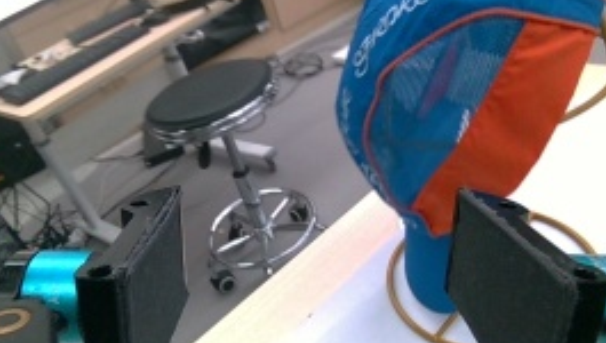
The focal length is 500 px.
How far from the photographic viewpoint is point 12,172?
238.9cm

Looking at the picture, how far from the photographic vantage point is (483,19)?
9.19 inches

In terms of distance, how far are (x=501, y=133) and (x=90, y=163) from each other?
2413 mm

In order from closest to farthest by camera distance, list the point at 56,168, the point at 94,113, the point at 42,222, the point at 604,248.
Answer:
the point at 604,248 < the point at 56,168 < the point at 94,113 < the point at 42,222

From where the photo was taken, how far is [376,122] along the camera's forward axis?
0.897 ft

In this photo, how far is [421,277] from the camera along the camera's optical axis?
366 millimetres

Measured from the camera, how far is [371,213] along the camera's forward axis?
52.0 cm

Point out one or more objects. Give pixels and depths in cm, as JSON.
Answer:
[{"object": "cap", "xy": [458, 76], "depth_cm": 24.6}]

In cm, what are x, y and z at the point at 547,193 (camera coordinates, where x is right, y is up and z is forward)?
(22.1, -2.0, 46.4)

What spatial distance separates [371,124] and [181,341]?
3.812 feet

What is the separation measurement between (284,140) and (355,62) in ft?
5.730

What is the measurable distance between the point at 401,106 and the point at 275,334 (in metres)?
0.238

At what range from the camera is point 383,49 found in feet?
0.843

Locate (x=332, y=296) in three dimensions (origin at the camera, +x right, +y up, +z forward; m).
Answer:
(0.025, -0.109, 0.429)

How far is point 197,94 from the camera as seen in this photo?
1.130 meters

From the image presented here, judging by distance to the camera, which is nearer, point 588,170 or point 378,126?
point 378,126

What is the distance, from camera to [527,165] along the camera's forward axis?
258 mm

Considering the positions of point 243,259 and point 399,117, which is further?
point 243,259
